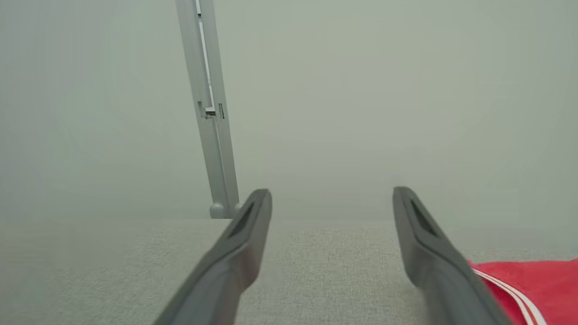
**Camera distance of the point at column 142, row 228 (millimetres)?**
498 mm

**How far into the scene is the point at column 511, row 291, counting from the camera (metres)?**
0.233 m

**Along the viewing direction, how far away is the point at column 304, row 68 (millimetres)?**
686 mm

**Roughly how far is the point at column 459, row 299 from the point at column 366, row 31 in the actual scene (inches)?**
26.1 in

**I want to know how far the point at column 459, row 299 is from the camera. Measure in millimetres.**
65 mm

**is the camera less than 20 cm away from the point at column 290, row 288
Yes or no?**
no

